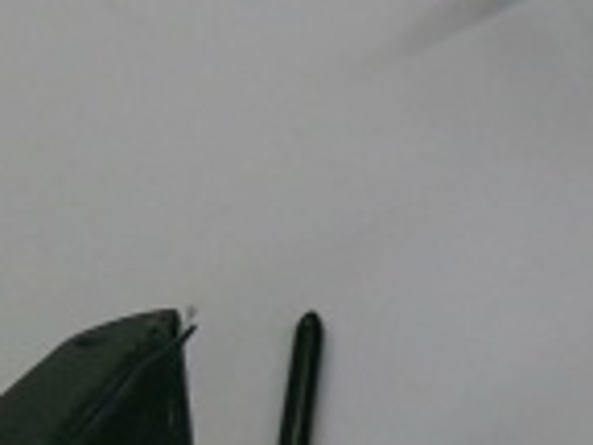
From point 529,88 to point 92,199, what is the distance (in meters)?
0.134

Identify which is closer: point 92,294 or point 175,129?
point 92,294

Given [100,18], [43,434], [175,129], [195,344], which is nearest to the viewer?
[43,434]

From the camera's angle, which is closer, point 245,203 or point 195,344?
point 195,344

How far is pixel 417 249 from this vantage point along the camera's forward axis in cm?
23.6

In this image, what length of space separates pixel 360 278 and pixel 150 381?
5.68 inches

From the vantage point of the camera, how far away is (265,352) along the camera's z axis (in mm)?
219

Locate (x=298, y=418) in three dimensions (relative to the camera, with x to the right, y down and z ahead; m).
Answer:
(0.001, 0.044, 0.198)

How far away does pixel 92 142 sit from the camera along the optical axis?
278 mm

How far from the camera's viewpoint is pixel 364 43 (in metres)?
0.301

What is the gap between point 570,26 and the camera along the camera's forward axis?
29.7 centimetres

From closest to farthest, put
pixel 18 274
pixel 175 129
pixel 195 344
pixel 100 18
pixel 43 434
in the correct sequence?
pixel 43 434 < pixel 195 344 < pixel 18 274 < pixel 175 129 < pixel 100 18

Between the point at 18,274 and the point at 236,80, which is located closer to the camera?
the point at 18,274

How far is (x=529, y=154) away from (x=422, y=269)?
54 millimetres

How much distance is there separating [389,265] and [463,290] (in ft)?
0.069

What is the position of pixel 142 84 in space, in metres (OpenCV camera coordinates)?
(-0.046, -0.042, 0.296)

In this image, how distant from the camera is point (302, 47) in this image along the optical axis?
0.301m

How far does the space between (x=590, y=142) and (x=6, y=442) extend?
218 mm

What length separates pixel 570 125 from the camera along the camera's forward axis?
0.263 metres

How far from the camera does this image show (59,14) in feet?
1.067

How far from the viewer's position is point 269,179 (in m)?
0.260

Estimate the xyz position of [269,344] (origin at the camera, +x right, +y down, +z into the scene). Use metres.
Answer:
(-0.006, 0.030, 0.220)
